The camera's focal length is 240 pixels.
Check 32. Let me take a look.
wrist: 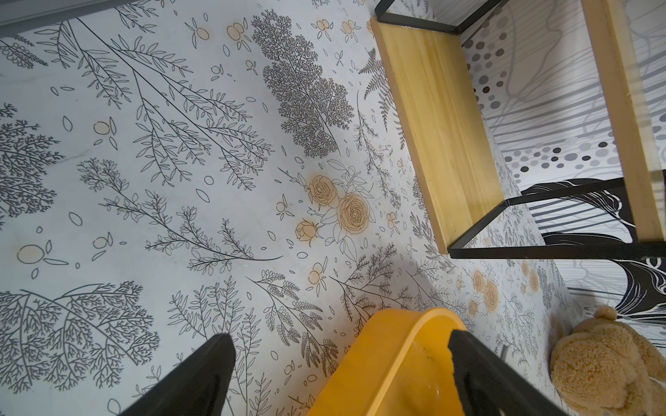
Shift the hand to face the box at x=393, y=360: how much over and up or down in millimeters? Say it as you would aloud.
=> Right thirty-eight millimetres / down sixty-nine millimetres
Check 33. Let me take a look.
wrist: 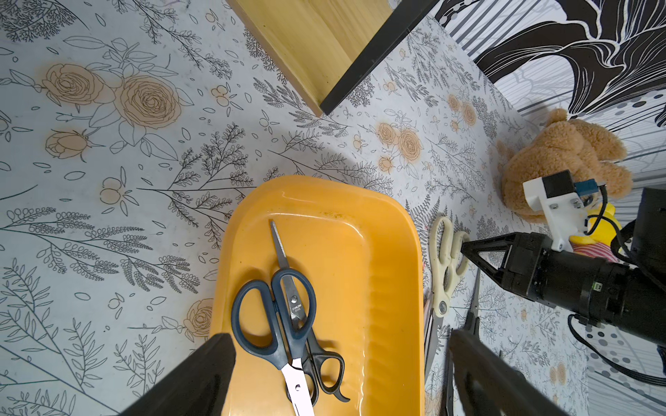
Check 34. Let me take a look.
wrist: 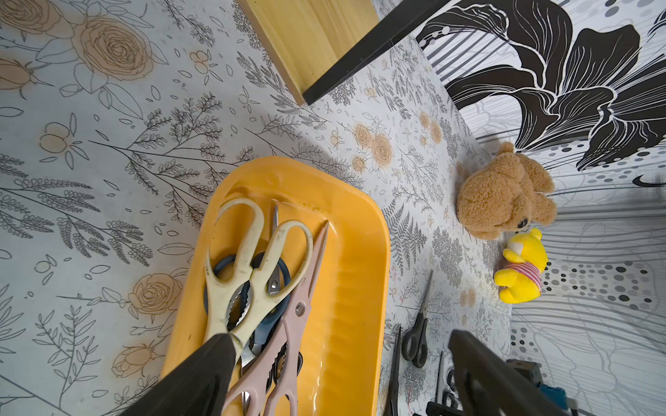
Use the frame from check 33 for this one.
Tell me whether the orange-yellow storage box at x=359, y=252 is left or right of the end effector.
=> Right
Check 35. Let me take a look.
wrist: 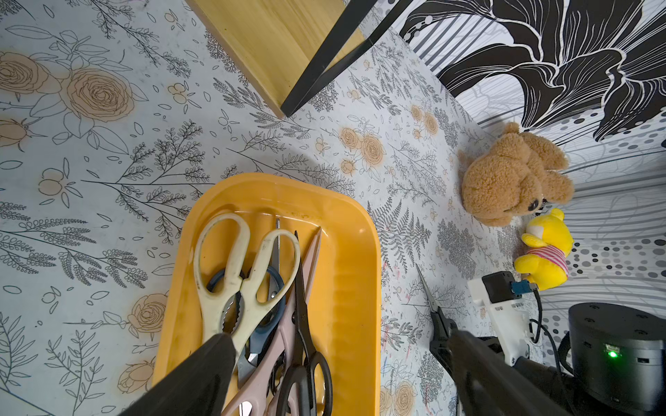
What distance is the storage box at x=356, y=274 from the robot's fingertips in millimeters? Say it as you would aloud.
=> One hundred forty-seven millimetres
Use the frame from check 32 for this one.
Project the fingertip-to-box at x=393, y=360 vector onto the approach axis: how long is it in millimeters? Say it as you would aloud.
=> Thirty-six millimetres
